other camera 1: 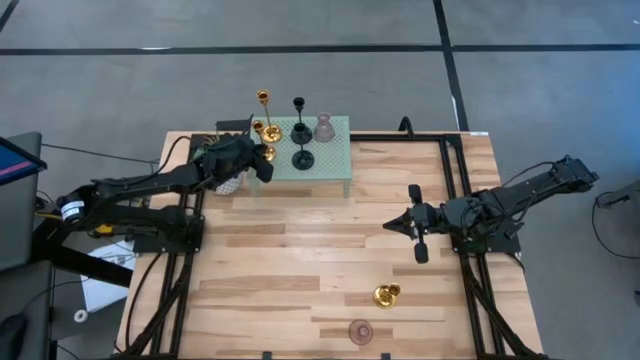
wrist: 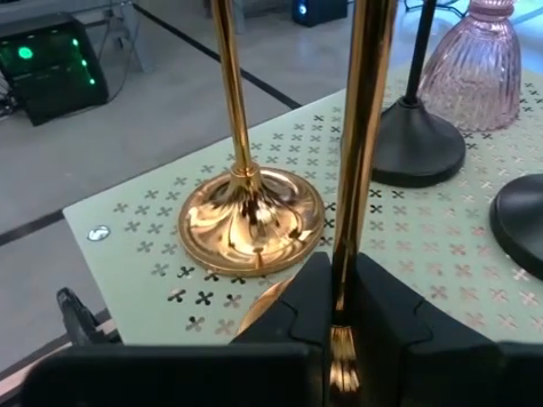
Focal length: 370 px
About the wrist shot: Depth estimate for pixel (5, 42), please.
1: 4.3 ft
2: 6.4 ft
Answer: 2
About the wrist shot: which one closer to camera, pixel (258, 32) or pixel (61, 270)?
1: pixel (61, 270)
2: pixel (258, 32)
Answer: 1
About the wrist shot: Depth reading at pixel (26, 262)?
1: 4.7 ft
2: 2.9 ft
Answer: 1
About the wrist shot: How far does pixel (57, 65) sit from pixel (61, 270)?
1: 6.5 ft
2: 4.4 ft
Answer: 2
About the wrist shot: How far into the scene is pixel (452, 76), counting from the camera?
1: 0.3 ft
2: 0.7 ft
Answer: 2
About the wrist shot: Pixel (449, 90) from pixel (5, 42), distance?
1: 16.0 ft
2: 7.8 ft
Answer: 2
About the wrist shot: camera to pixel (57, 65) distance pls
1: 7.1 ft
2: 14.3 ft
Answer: 1
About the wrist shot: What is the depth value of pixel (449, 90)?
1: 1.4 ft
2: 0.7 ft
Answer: 2
